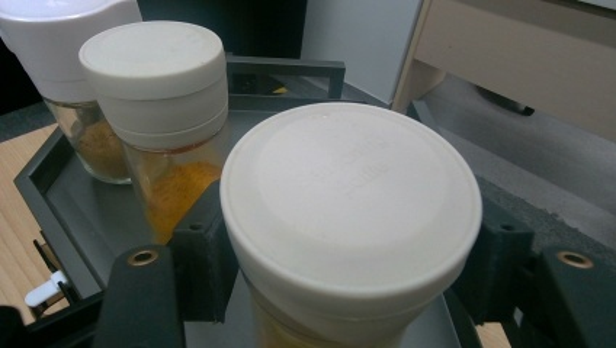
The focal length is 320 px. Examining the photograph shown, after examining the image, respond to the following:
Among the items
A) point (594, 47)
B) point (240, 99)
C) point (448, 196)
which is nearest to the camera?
point (448, 196)

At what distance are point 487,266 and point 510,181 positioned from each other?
1600 millimetres

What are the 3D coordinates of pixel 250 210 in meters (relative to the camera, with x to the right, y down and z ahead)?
(-0.012, 0.008, 0.066)

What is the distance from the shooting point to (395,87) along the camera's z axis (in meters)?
1.55

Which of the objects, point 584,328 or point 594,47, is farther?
point 594,47

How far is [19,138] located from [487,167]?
163.2 cm

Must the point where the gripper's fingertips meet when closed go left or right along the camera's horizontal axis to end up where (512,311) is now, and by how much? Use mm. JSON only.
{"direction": "right", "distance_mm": 41}

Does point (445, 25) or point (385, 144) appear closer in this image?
point (385, 144)

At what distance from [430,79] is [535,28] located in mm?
795

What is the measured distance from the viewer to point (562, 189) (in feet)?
4.60

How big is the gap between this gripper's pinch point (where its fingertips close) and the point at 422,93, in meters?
1.93

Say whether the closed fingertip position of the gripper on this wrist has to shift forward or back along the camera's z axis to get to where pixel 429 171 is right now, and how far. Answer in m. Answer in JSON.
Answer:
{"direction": "back", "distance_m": 0.039}

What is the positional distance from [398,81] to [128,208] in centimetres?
149.1

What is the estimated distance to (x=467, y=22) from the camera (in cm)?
117.3

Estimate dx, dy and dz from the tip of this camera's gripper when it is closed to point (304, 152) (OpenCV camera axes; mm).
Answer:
(-10, -12, -35)

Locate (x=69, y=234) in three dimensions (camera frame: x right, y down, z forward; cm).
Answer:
(-15.9, 4.0, 20.9)

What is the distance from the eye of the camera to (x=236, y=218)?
6.5 cm

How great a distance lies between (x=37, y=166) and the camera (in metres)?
0.24

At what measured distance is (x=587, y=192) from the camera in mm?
1397

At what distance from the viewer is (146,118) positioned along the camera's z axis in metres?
0.12

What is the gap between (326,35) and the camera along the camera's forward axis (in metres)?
1.65

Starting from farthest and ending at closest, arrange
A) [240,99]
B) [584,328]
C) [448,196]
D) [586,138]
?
[586,138] > [240,99] > [448,196] > [584,328]

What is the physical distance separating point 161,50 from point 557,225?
1.56m

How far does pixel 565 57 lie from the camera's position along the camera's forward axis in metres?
1.03

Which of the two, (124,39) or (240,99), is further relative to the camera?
(240,99)

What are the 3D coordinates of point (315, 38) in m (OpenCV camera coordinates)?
(0.047, -0.739, 1.714)

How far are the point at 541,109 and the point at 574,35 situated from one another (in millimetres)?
266
